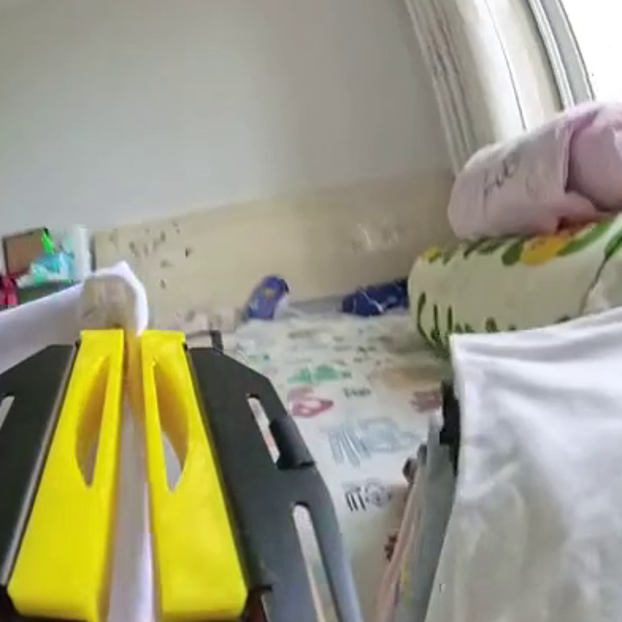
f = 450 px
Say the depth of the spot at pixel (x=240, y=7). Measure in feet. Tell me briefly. Approximately 8.5 feet.
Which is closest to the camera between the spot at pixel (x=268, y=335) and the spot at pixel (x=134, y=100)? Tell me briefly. The spot at pixel (x=268, y=335), I think.
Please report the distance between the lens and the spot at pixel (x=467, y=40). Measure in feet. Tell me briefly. It's roughly 6.1 feet from the lens.
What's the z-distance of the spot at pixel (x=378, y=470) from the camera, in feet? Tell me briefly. Roughly 2.2 feet.
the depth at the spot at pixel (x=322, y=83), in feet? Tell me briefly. Roughly 8.8 feet.
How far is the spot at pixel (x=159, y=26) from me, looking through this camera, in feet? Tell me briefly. I'd estimate 8.4 feet.
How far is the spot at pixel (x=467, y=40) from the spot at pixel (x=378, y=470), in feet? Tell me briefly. Best guess: 6.5 feet.
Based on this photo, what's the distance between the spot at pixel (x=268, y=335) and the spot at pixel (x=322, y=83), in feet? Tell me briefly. The distance is about 5.5 feet.
